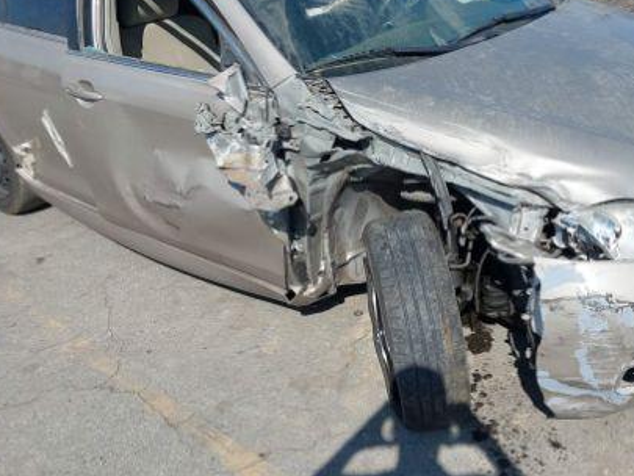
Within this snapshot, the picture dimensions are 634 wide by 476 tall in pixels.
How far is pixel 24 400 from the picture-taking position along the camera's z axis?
3409mm

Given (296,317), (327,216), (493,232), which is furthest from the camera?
(296,317)

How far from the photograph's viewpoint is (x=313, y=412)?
122 inches

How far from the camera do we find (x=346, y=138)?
2764 millimetres

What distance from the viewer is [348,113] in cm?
280

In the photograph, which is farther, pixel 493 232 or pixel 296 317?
pixel 296 317

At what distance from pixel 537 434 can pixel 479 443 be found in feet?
0.67

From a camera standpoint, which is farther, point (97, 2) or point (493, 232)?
point (97, 2)

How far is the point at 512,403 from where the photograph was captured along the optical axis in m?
2.97

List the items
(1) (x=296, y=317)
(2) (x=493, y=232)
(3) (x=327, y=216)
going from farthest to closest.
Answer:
(1) (x=296, y=317), (3) (x=327, y=216), (2) (x=493, y=232)

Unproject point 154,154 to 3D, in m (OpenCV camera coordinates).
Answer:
(-0.67, -0.35, 3.47)

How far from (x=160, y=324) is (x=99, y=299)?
465 mm

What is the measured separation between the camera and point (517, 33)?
3.31m

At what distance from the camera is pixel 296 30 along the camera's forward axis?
3.16 meters

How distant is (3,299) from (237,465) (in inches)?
75.1

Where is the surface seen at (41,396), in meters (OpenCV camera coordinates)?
(-1.09, 0.63, 3.42)

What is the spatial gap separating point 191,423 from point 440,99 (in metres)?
1.51

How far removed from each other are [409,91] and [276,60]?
0.54 metres

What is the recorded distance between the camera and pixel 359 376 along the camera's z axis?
325 centimetres

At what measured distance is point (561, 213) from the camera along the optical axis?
7.89ft

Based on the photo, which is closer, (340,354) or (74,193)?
(340,354)

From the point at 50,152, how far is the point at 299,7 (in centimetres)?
166

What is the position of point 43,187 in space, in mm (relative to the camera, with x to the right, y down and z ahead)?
(-1443, -272, 4476)
